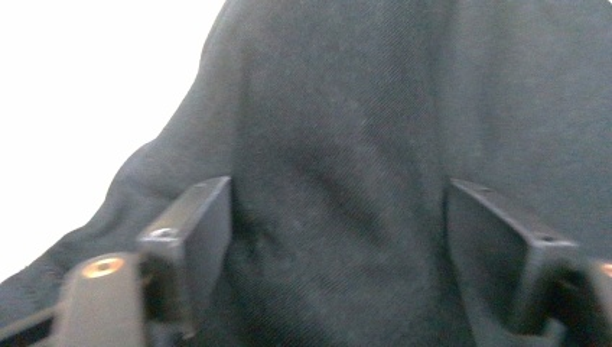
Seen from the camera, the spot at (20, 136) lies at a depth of 11.2 centimetres.
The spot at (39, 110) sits 11.4 centimetres from the camera.
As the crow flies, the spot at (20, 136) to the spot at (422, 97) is 14.1 centimetres.
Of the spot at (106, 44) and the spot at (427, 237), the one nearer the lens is the spot at (427, 237).
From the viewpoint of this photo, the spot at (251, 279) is 8.9 centimetres away.
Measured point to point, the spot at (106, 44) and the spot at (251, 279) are 10.5 centimetres apart.
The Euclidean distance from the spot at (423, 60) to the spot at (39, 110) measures 13.7 centimetres.
